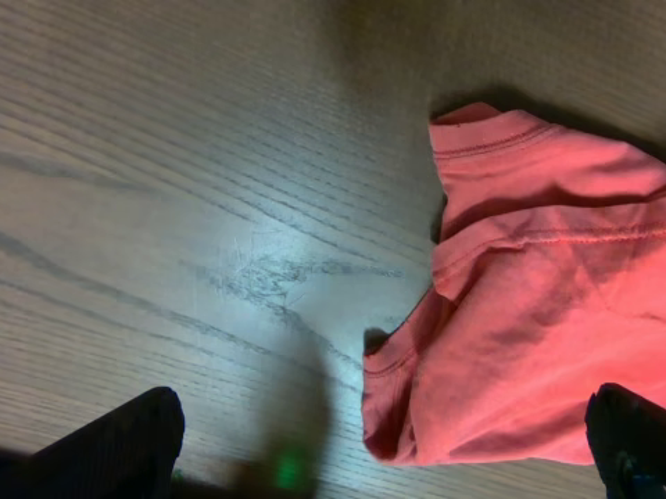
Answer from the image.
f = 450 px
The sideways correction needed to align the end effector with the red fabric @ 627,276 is 12.1cm right.
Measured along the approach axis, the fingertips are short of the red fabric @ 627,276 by 12.4cm.
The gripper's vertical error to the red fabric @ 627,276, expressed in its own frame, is 3.8cm down.
